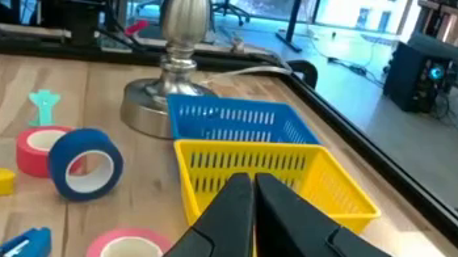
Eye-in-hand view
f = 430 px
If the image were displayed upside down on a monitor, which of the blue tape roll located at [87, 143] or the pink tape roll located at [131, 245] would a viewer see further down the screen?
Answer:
the blue tape roll
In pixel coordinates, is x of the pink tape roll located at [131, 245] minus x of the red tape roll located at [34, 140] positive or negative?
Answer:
positive
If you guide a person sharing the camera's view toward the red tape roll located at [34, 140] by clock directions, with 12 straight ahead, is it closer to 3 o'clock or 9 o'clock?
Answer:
9 o'clock
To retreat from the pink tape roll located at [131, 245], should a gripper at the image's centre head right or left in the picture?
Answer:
right
